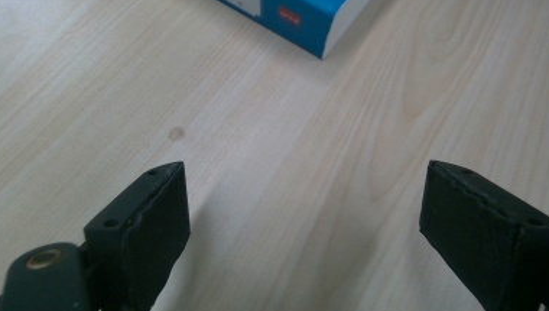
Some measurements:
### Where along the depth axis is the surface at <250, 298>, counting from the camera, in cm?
10.8 centimetres

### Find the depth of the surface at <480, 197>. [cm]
7.2 centimetres

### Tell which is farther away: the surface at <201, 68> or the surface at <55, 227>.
the surface at <201, 68>

